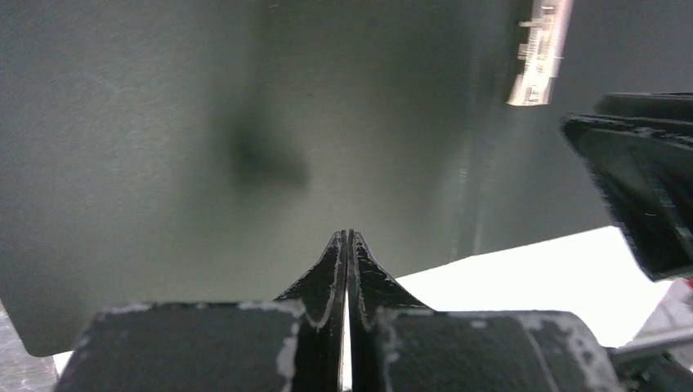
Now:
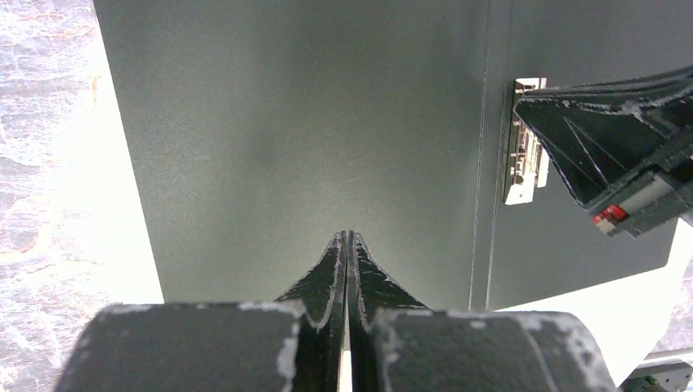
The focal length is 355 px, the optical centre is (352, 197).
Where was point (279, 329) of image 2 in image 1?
on the gripper
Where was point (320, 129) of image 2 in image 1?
[334, 53]
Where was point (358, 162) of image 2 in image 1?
[382, 103]
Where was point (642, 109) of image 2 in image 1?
out of view
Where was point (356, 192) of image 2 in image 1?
[378, 144]
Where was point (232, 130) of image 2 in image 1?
[208, 47]
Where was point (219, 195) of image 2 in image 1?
[191, 144]
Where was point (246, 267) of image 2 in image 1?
[231, 242]
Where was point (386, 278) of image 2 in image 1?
on the gripper
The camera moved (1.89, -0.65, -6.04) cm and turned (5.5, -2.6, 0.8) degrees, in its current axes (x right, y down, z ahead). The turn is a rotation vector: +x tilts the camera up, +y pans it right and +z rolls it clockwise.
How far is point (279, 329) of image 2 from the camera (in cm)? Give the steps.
Match in image 1: it moves with the camera, so can't triangulate
Depth ≈ 3.2 cm
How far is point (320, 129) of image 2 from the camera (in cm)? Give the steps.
Match in image 1: (334, 53)
Lens distortion: small
Corrected for the turn = (334, 53) rotated by (-5.5, 2.6, -0.8) degrees = (349, 92)
Disparity in y = 92 − 129 = -37 px
Pixels from centre = 92 − 197 = -105 px
Depth = (focal length × move down − pixels from centre × move ahead) / disparity = (355 × (-0.65) − (-105) × (-6.04)) / (-37) = (-230.75 − 634.2) / (-37) = -864.95 / (-37) = 23.4 cm
